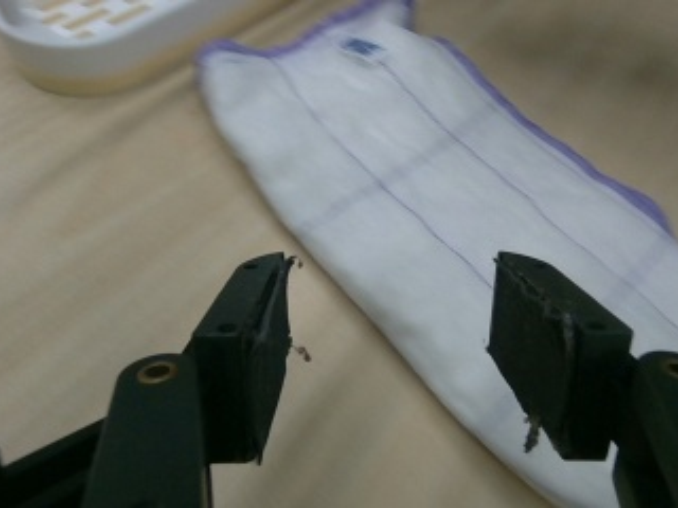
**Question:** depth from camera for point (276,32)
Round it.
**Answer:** Roughly 24 centimeters.

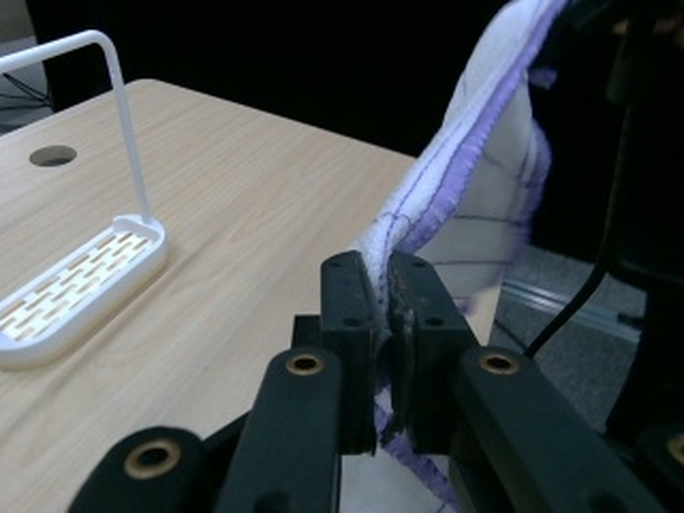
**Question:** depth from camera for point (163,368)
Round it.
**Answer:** Roughly 33 centimeters.

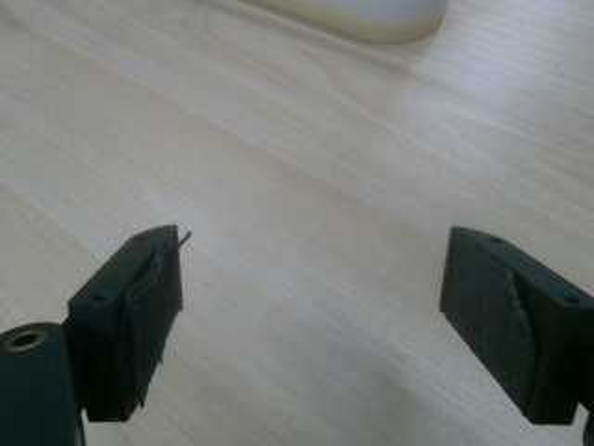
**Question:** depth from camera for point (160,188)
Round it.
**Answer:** Roughly 17 centimeters.

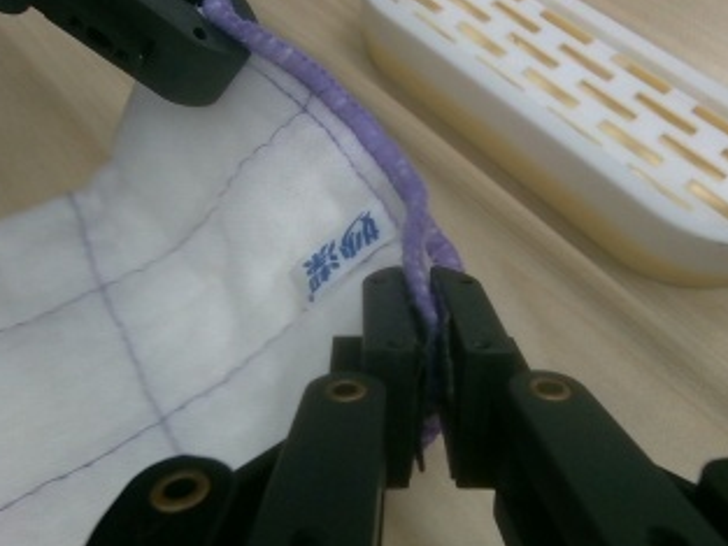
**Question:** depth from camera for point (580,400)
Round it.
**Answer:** Roughly 7 centimeters.

